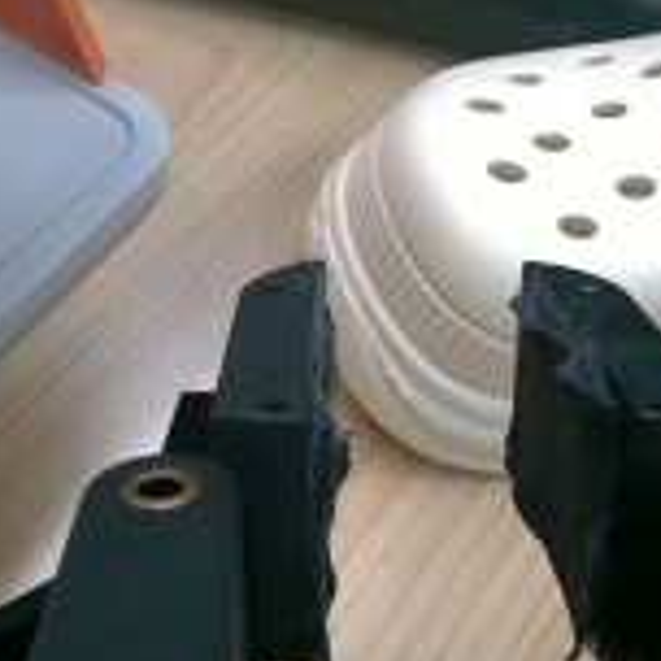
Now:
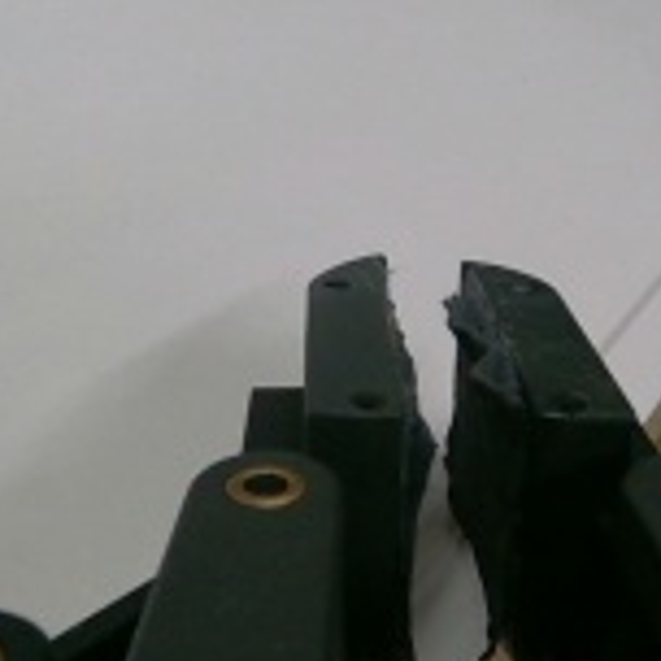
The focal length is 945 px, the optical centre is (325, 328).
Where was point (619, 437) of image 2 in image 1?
on the gripper
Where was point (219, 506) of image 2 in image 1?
on the gripper
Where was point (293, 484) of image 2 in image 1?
on the gripper
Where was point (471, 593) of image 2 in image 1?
on the gripper
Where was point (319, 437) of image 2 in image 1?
on the gripper
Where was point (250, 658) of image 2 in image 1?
on the gripper
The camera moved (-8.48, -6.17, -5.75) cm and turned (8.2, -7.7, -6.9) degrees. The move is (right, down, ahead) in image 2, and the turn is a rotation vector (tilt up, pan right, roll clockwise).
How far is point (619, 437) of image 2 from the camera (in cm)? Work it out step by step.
Match in image 1: it moves with the camera, so can't triangulate
Estimated depth ≈ 7.5 cm
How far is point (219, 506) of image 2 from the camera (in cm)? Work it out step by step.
Match in image 1: it moves with the camera, so can't triangulate
Estimated depth ≈ 6.9 cm
